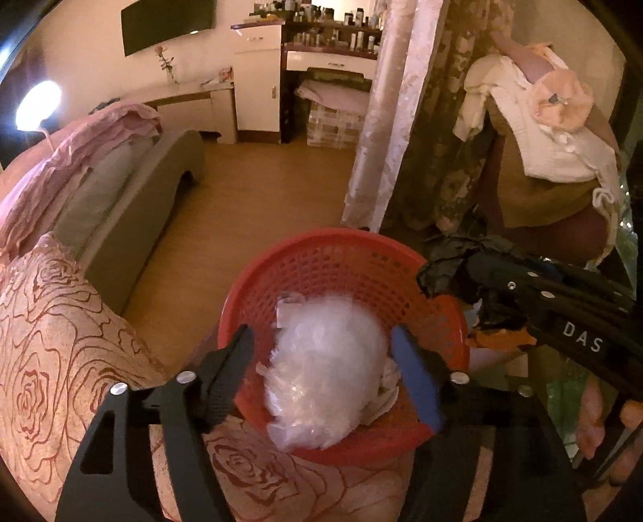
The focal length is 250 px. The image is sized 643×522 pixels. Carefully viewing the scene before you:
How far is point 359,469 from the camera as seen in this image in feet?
0.456

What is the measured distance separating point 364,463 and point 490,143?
729 millimetres

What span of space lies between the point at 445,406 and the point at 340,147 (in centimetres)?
152.6

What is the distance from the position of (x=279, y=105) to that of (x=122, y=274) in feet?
3.816

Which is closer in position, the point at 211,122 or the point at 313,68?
the point at 313,68

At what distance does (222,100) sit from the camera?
1132 millimetres

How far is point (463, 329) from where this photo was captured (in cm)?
18.5

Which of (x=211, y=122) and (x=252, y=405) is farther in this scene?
(x=211, y=122)

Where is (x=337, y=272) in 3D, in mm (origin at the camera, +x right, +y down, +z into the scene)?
(17, 5, 262)

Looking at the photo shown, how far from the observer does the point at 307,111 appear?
1.329 metres

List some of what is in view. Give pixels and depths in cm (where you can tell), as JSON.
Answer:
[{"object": "wooden floor", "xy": [261, 192], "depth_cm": 111.3}, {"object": "curtain", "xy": [386, 120], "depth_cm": 55.4}, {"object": "basket", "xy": [350, 261], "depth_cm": 25.6}, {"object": "clear bag", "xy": [326, 374]}, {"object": "rose-patterned bedspread", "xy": [52, 321]}]

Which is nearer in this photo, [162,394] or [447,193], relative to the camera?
[162,394]

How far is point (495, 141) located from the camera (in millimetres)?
458

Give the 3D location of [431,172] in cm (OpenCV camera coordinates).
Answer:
(36.7, -31.6, 72.4)

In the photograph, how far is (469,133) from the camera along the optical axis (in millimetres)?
490

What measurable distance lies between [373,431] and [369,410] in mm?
31

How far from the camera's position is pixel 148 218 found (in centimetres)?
78.9

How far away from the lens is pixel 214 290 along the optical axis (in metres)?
0.814
